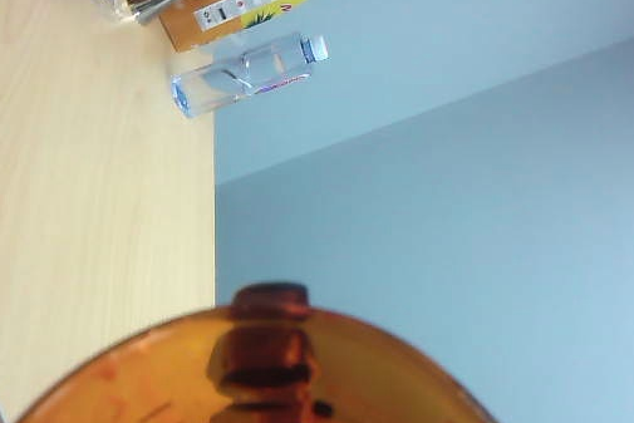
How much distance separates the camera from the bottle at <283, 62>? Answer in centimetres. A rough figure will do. 81 cm from the camera.
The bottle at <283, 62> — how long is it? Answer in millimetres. Estimated 234 mm.
